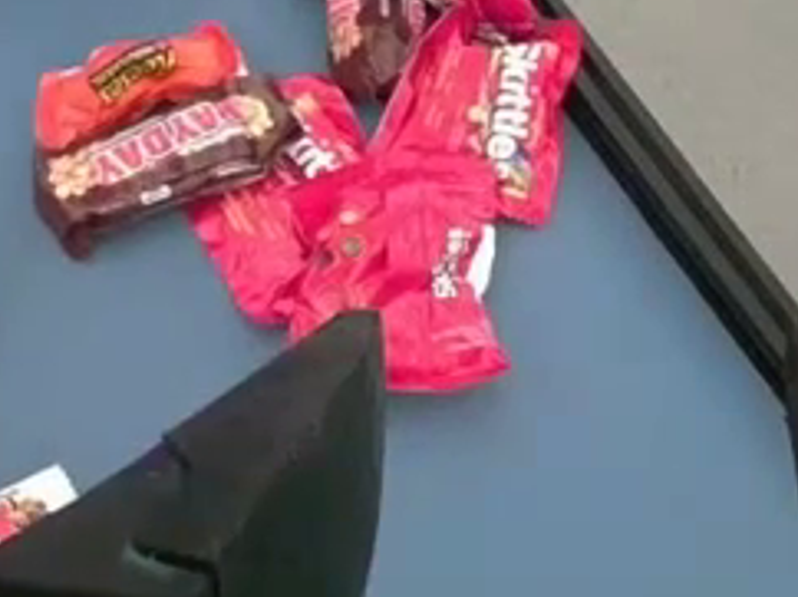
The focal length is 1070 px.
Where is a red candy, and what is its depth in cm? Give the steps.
Position in the image: (245, 229)
Edge pixels: (228, 289), (324, 79)
Size in the image = √((324 − 228)² + (289 − 79)²) = 231 px
Real size ≈ 8.8 cm
Depth = focal length × real size / size in the image = 1070 × 8.8 / 231 = 40.8 cm
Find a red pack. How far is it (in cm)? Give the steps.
Position in the image: (489, 80)
Edge pixels: (396, 91), (557, 124)
Size in the image = √((557 − 396)² + (124 − 91)²) = 164 px
Real size ≈ 6.2 cm
Depth = focal length × real size / size in the image = 1070 × 6.2 / 164 = 40.5 cm
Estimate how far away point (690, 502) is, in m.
0.363
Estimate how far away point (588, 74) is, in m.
0.416
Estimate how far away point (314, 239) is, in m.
0.364
